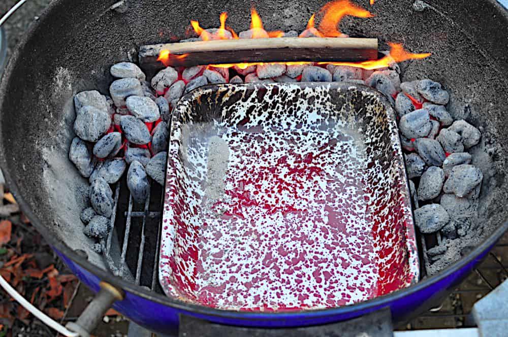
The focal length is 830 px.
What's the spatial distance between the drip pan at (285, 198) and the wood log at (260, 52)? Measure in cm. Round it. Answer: around 18 cm
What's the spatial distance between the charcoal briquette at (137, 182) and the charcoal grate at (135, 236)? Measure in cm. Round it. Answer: around 7 cm
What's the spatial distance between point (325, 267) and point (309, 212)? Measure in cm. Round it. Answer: around 7 cm
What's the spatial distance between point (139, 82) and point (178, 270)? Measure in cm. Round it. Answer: around 25 cm
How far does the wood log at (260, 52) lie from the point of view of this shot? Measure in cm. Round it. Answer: around 95 cm
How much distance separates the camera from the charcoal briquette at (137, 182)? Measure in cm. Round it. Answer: around 87 cm
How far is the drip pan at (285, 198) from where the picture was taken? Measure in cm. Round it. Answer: around 88 cm
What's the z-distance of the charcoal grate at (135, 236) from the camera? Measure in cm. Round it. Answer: around 90 cm
